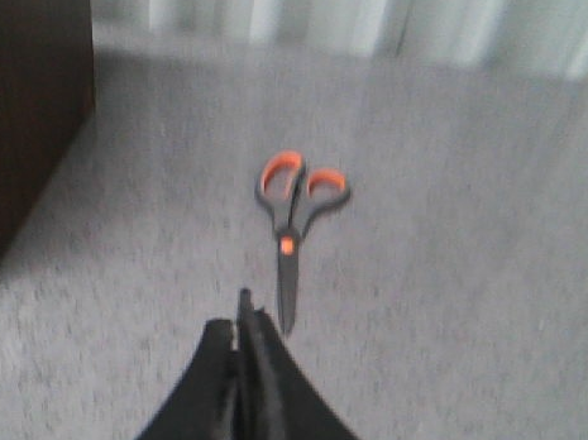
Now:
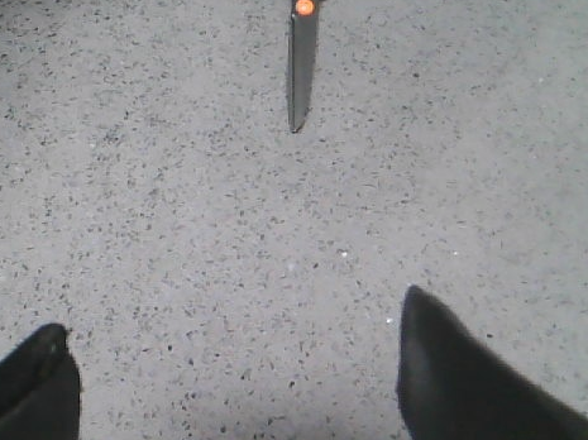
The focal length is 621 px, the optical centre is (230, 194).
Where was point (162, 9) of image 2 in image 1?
[181, 252]
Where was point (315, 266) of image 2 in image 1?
hidden
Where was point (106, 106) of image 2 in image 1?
[140, 323]
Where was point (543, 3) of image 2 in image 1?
[469, 238]
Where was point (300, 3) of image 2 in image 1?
[284, 244]
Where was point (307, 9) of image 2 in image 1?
[289, 248]
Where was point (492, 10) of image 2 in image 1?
[430, 244]
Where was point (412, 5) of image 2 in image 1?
[369, 243]
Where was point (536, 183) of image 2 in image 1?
[480, 372]
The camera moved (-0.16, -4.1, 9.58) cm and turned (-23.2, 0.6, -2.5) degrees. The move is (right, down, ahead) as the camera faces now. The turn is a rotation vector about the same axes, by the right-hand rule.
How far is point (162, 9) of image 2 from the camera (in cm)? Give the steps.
Match in image 1: (181, 252)
Lens distortion: small
Corrected for the turn = (181, 252) rotated by (23.2, -0.6, 2.5) degrees = (175, -9)
Shift in y = -9 - 9 = -18 px
Pixels from centre = -9 - 194 = -203 px
Depth = (focal length * move down - pixels from centre * move ahead) / shift = (621 * (-4.1) - (-203) * 9.58) / (-18) = (-2546.1 - (-1944.74)) / (-18) = -601.36 / (-18) = 33.4 cm
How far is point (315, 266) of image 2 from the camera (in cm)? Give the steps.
Match in image 1: hidden, so can't triangulate
Depth ~ 27.8 cm
